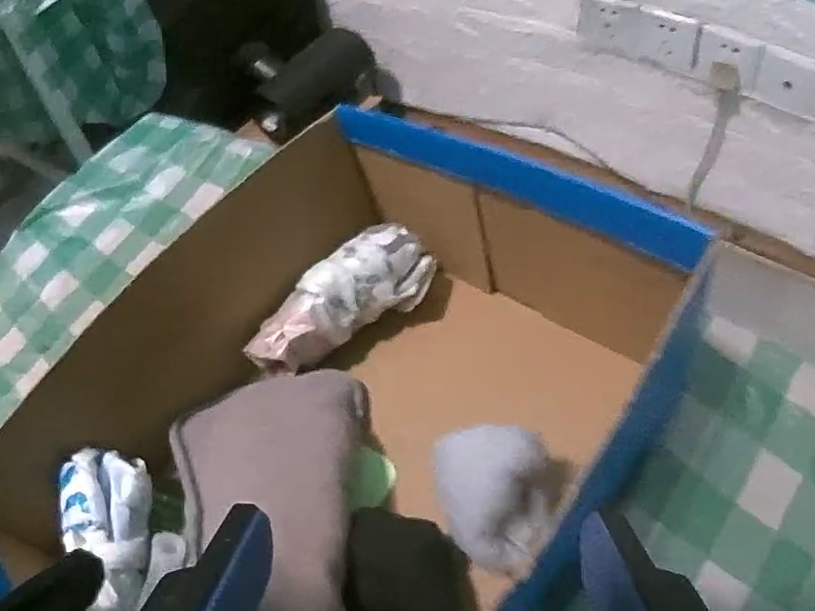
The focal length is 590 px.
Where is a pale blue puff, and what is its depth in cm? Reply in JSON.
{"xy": [490, 486], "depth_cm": 24.1}
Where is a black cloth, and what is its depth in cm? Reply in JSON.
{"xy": [405, 581], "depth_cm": 23.1}
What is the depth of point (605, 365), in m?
0.31
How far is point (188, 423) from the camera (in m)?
0.31
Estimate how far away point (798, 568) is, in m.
0.25
